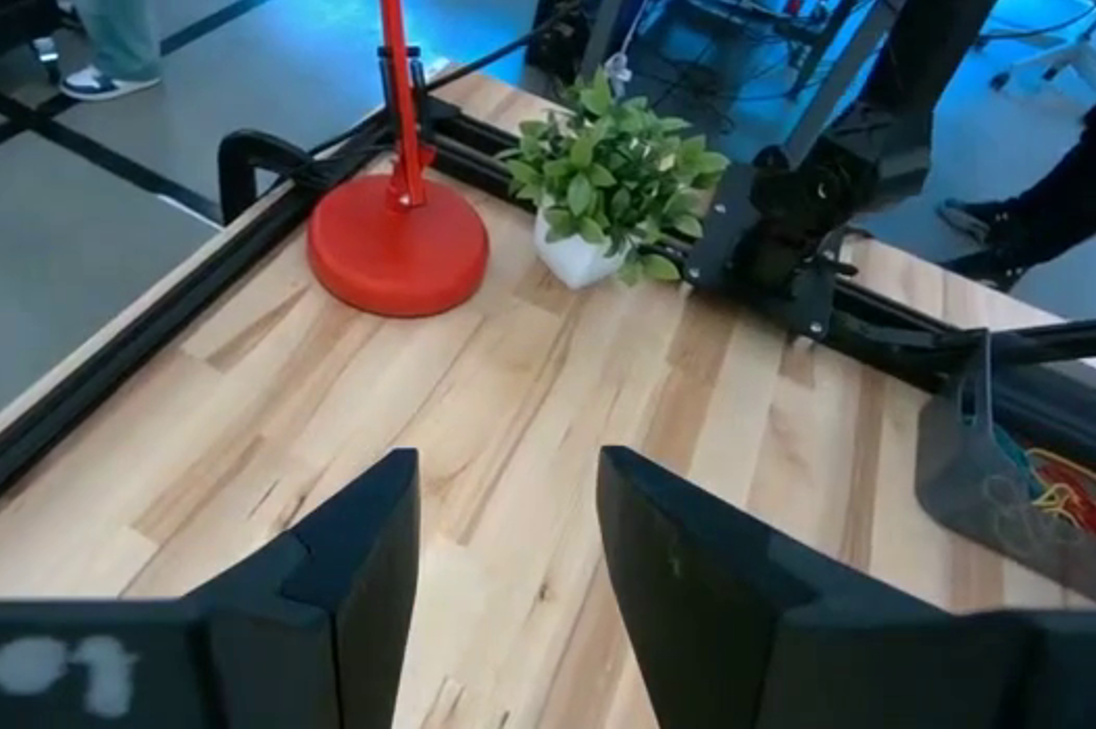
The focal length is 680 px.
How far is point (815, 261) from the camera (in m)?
0.601
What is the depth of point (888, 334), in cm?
56.1
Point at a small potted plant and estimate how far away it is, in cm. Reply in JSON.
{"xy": [613, 178], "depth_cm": 46.8}
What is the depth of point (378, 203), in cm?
56.0
